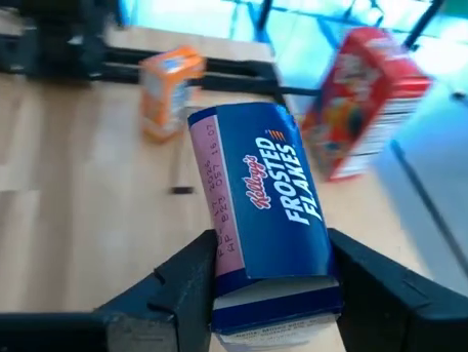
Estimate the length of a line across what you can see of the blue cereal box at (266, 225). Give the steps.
Actual span ≈ 3.1 cm
Edge pixels: (216, 231), (323, 219)
Apparent span = √((323 - 216)² + (231 - 219)²) = 108 px
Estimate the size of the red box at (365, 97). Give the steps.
Actual span ≈ 12.5 cm
Edge pixels: (321, 170), (398, 44)
Apparent span = √((398 - 321)² + (170 - 44)²) = 148 px
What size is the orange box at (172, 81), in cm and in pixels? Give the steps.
Actual span ≈ 12.3 cm
Edge pixels: (172, 50), (172, 135)
Apparent span = 135 - 50 = 85 px
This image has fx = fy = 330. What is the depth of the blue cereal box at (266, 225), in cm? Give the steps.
Distance = focal length × actual span / apparent span = 330 × 3.1 / 108 = 9.5 cm
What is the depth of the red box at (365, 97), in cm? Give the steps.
Distance = focal length × actual span / apparent span = 330 × 12.5 / 148 = 27.9 cm
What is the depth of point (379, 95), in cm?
25.4
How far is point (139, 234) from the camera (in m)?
0.406
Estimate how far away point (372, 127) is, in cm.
27.0
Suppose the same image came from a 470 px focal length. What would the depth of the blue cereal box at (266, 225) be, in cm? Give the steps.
Distance = focal length × actual span / apparent span = 470 × 3.1 / 108 = 13.5 cm
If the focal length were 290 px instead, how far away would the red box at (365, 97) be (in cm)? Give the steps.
Distance = focal length × actual span / apparent span = 290 × 12.5 / 148 = 24.5 cm
